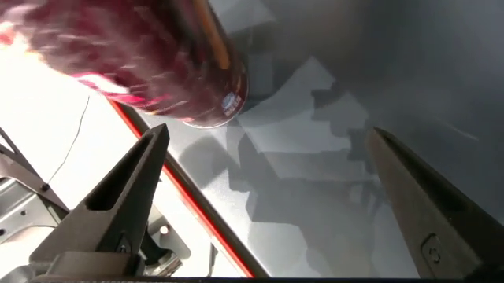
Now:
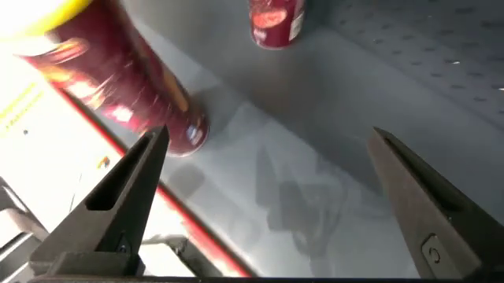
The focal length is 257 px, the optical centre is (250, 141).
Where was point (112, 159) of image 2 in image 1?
[113, 114]
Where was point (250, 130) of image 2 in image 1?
[309, 104]
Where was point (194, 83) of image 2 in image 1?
[238, 20]
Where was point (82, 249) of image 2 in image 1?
on the gripper
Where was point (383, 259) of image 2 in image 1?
out of view
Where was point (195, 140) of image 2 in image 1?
[230, 110]
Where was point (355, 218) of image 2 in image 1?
hidden
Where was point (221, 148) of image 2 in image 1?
[264, 123]
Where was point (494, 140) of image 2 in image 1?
out of view
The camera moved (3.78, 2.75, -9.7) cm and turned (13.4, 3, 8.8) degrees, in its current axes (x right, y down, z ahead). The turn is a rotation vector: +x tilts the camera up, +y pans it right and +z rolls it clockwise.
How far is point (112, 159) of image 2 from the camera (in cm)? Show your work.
Same point in image 1: (113, 114)
Lens distortion: small
Without the rotation = (113, 114) rotated by (-13.4, -3, -8.8) degrees = (95, 198)
Disparity in y = 198 - 159 = 39 px
Pixels from centre = 198 - 141 = 57 px
Depth = (focal length × move down - pixels from centre × move ahead) / disparity = (257 × 2.75 - 57 × (-9.7)) / 39 = (706.75 - (-552.9)) / 39 = 1259.65 / 39 = 32.3 cm
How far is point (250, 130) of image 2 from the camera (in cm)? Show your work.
Same point in image 1: (309, 104)
Lens distortion: small
Without the rotation = (309, 104) rotated by (-13.4, -3, -8.8) degrees = (293, 157)
Disparity in x = 293 - 250 = 43 px
Pixels from centre = 293 - 250 = 43 px
Depth = (focal length × move right - pixels from centre × move ahead) / disparity = (257 × 3.78 - 43 × (-9.7)) / 43 = (971.46 - (-417.1)) / 43 = 1388.56 / 43 = 32.3 cm
